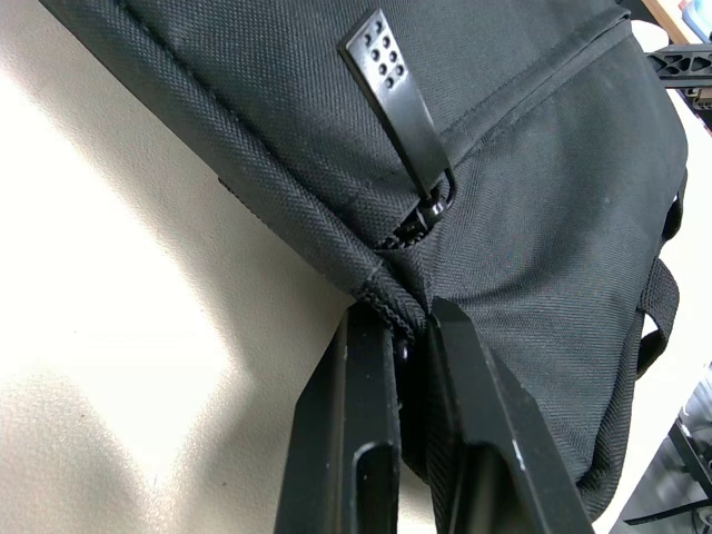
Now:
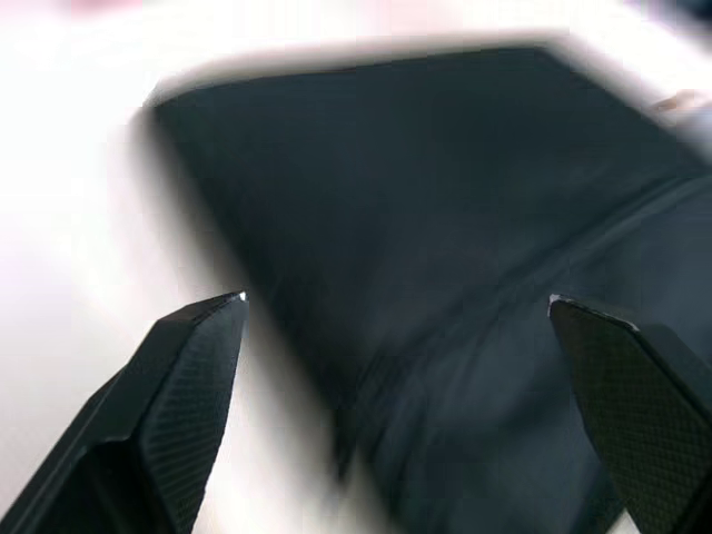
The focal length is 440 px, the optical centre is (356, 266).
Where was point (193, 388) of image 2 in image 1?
on the gripper
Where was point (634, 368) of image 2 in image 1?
on the gripper
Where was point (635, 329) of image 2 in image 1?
on the gripper
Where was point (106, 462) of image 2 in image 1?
on the gripper
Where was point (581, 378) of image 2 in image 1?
on the gripper
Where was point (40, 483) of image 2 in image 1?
on the gripper
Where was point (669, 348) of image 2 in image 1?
on the gripper
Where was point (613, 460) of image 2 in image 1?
on the gripper
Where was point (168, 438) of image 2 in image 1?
on the gripper
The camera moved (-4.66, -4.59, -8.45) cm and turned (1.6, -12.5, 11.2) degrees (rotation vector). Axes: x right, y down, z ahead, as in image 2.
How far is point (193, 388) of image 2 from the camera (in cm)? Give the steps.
Match in image 1: it moves with the camera, so can't triangulate
Depth ~ 7.0 cm
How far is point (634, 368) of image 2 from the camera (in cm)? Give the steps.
Match in image 1: it moves with the camera, so can't triangulate
Depth ~ 7.1 cm
